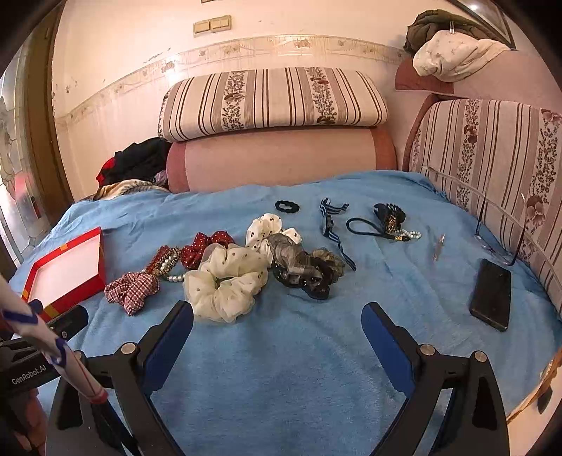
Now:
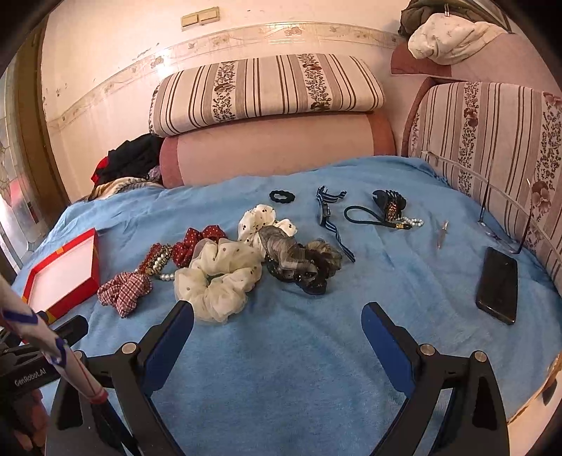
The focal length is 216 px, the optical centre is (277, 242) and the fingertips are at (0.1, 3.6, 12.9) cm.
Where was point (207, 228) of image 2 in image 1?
[216, 233]
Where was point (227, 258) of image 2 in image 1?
[236, 262]
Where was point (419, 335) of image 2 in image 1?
[416, 339]
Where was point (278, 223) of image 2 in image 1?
[285, 232]
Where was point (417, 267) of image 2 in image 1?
[415, 278]
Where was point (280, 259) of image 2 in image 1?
[287, 265]
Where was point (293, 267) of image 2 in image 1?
[300, 272]
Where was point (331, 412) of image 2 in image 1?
[332, 409]
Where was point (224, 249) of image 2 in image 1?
[234, 254]
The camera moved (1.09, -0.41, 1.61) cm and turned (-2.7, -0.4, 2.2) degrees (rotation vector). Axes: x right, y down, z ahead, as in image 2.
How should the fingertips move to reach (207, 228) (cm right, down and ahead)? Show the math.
Same point in image 1: (216, 233)
Lens distortion: small
Corrected for the turn = (216, 233) rotated by (2.7, 0.4, -2.2) degrees = (217, 225)
Disparity in x = 217 - 207 = 10 px
Pixels from centre = 217 - 277 = -60 px
Depth = (focal length · move right - pixels from centre · move ahead) / disparity = (216 · 1.09 - (-60) · 1.61) / 10 = (235.44 - (-96.6)) / 10 = 332.04 / 10 = 33.2 cm
Right of the camera ≈ -11.1 cm
Down from the camera ≈ -2.2 cm
From the fingertips = (right, down, depth) - fingertips = (-11.1, -2.2, 33.2) - (0.1, 3.6, 12.9) = (-11.2, -5.8, 20.3) cm
Between the fingers? no
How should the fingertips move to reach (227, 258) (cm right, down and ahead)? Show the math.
Same point in image 1: (236, 262)
Lens distortion: too large to triangulate
Estimated depth ≈ 26.3 cm
Right of the camera = (x - centre x) · depth / focal length = (227 - 277) · 26.3 / 216 = -6.1 cm
Down from the camera = (y - centre y) · depth / focal length = (258 - 242) · 26.3 / 216 = 1.9 cm
From the fingertips = (right, down, depth) - fingertips = (-6.1, 1.9, 26.3) - (0.1, 3.6, 12.9) = (-6.2, -1.7, 13.4) cm
Between the fingers? no
